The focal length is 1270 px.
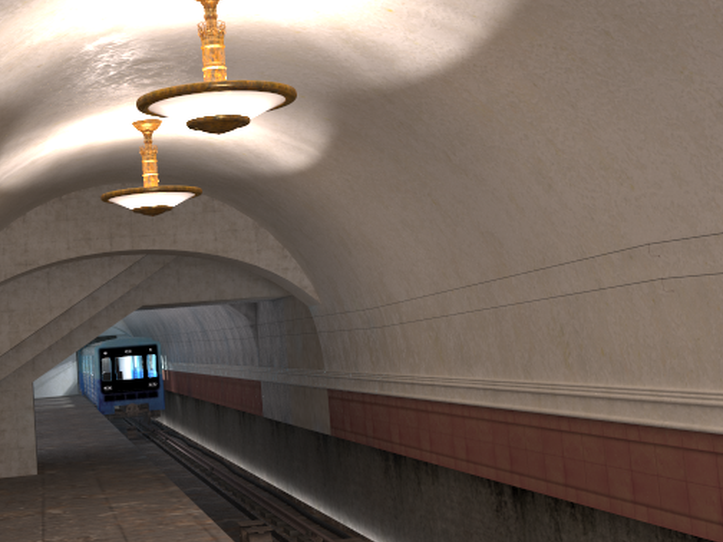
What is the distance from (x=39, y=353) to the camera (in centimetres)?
1914

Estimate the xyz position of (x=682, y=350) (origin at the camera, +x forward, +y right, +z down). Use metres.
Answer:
(8.30, 2.04, 0.50)

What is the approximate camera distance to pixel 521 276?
1051cm

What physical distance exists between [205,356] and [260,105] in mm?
24356

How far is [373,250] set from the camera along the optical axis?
46.0ft

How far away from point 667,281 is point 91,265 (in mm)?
11241

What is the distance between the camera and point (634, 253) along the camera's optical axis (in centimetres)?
852

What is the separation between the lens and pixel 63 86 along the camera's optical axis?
9.83 meters

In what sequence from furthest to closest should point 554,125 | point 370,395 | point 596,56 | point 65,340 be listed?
point 65,340 → point 370,395 → point 554,125 → point 596,56

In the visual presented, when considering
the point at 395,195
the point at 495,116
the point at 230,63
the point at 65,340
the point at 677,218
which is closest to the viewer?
the point at 677,218

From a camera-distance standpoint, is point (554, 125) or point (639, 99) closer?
point (639, 99)

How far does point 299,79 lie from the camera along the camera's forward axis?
1035cm

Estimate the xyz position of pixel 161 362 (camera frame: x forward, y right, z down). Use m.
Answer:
(41.60, -6.56, 2.98)

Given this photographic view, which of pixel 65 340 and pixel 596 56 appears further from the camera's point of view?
pixel 65 340

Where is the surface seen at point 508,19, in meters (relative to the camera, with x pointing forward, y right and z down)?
(7.51, 0.87, -1.49)

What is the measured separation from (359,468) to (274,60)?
8717mm

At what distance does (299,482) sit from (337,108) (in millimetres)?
11978

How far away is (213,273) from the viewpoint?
1988 centimetres

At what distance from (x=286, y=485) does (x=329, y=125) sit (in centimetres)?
1256

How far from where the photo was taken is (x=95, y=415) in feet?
116

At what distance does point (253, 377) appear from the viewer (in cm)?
2489

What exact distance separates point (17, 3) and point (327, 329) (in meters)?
11.4

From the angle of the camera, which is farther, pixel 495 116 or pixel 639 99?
pixel 495 116
